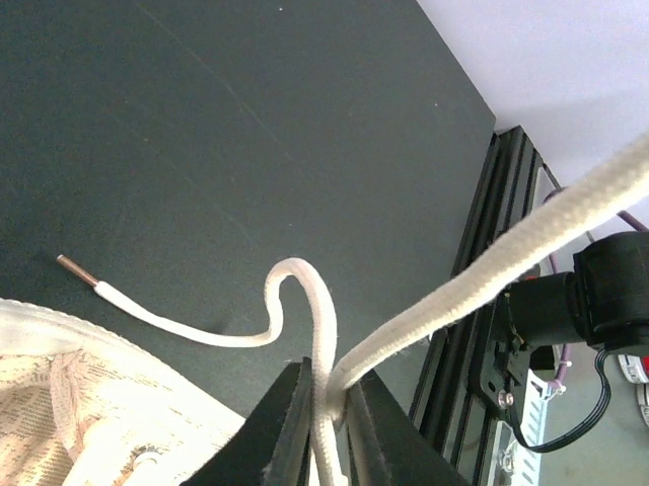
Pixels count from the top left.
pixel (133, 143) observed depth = 20.0 centimeters
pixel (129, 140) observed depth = 20.0 centimeters
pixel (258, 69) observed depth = 27.0 centimeters
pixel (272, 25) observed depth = 29.0 centimeters
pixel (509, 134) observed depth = 55.8 centimeters
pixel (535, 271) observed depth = 43.0 centimeters
